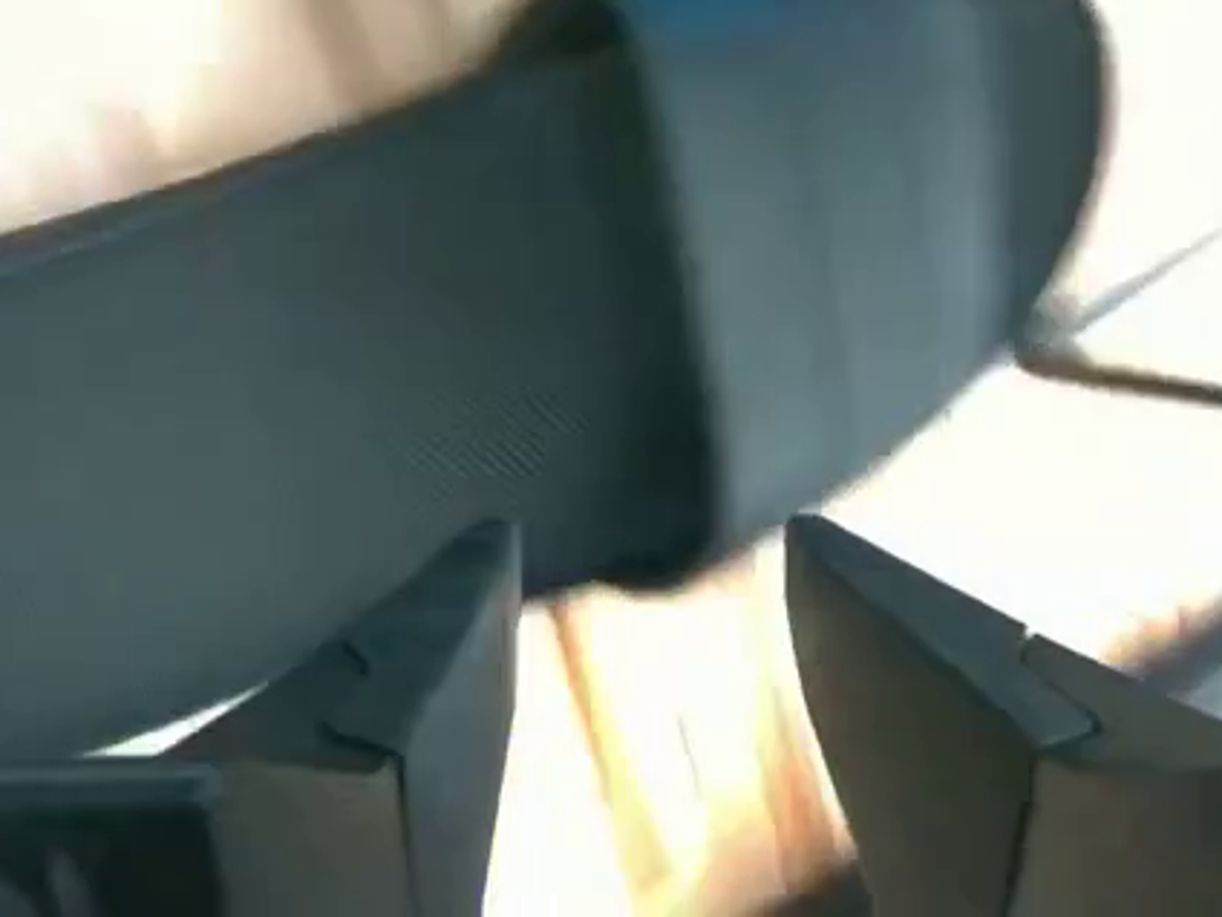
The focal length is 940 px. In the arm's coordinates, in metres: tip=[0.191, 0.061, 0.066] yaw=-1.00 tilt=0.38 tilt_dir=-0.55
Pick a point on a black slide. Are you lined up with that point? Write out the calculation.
Black slide: pixel (580, 307)
Spot straight below the gripper: (519, 432)
Gap right in the picture ~ 0.011 m
Gap up in the picture ~ 0.023 m
Picture right, in the arm's axes = (cos(yaw), sin(yaw)) = (cos(-1.00), sin(-1.00)) = (0.540, -0.841)
Picture up, in the arm's axes = (-sin(yaw), cos(yaw)) = (0.841, 0.540)
Move = gap right * picture right + gap up * picture up = 0.011 * (0.540, -0.841) + 0.023 * (0.841, 0.540) = (0.025, 0.003) m
Target = tip + move = (0.191, 0.061) + (0.025, 0.003) = (0.216, 0.064) m
Length of the move = sqrt(0.025**2 + 0.003**2) = 0.025 m
Lined up (within 0.02 m)? 0.025 >= 0.02, so no
